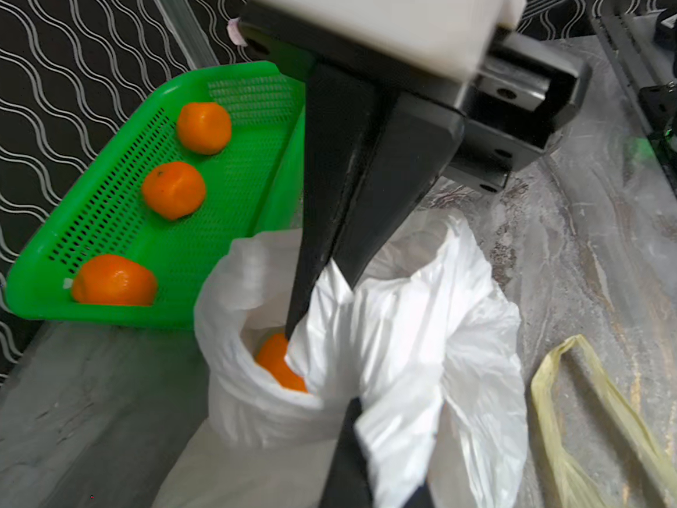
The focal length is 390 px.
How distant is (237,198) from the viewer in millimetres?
542

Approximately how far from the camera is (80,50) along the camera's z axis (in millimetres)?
581

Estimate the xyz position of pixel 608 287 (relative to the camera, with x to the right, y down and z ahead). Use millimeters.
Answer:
(255, 29, 345)

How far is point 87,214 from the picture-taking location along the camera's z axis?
19.09 inches

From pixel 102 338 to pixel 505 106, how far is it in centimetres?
49.4

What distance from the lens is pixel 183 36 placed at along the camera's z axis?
762 millimetres

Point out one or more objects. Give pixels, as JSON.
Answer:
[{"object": "orange", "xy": [276, 359]}]

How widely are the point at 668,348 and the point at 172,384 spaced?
45.2cm

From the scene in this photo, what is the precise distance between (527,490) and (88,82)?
2.330 ft

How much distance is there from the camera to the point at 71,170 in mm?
580

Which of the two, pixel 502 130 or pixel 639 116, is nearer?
pixel 502 130

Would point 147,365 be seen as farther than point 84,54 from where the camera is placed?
No

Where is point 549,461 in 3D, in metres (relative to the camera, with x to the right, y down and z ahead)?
(0.159, 0.143, 0.294)

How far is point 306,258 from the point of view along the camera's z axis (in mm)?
119

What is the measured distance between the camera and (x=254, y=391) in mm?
132

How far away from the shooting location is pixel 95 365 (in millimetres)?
462

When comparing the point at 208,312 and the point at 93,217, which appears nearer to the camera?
the point at 208,312

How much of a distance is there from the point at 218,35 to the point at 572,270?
0.751 m
